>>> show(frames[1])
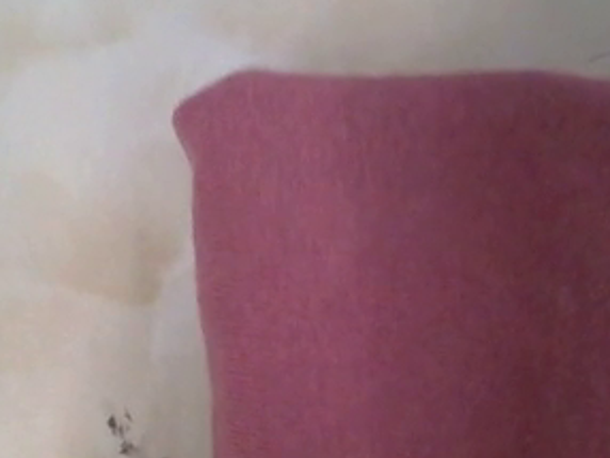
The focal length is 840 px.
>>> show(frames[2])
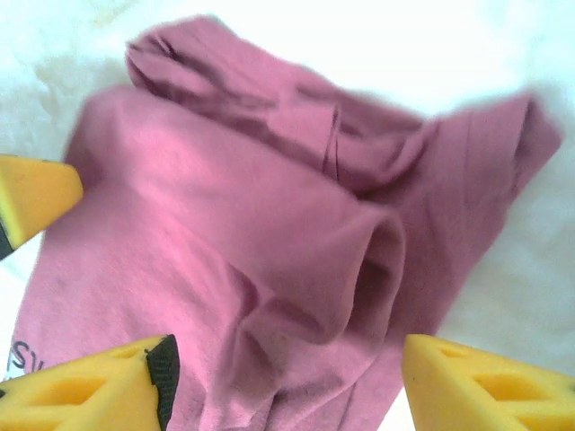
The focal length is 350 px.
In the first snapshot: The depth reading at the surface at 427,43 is 114 mm.
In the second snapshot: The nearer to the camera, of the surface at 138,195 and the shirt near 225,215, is the shirt near 225,215.
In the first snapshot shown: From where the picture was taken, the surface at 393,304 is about 97 mm away.
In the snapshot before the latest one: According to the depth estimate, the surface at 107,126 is 104 mm from the camera.
